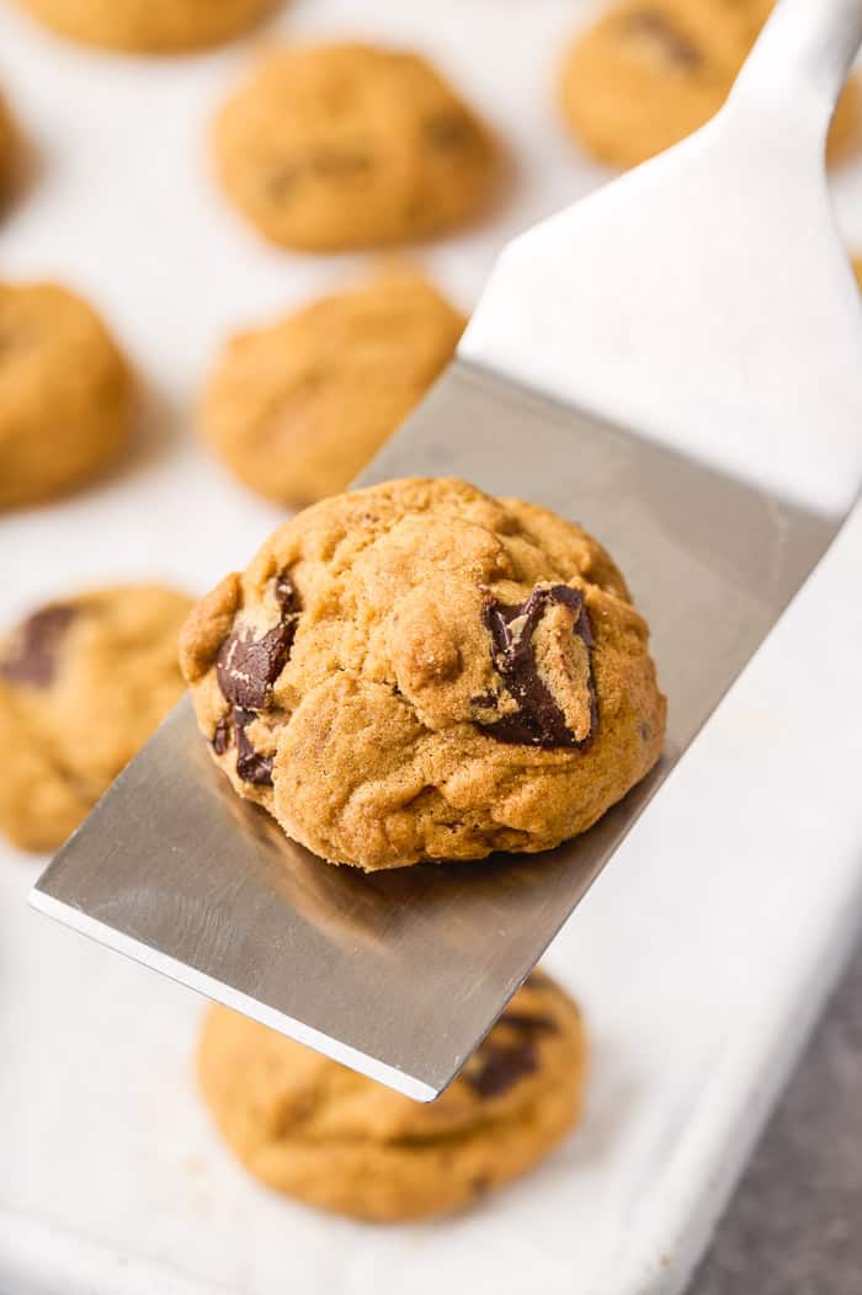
<question>Which is the more faraway one, the blurred background cookie at pixel (388, 1128) or the melted chocolate chunk at pixel (526, 673)?</question>
<answer>the blurred background cookie</answer>
<question>Estimate the cookie at pixel (425, 676)'s real width, not how big it looks in the image. Answer in cm. No need to be exact.</question>
<answer>6 cm</answer>
<question>Determine the physical width of the melted chocolate chunk at pixel (526, 673). Answer in cm. No need to be exact.</question>
<answer>1 cm</answer>
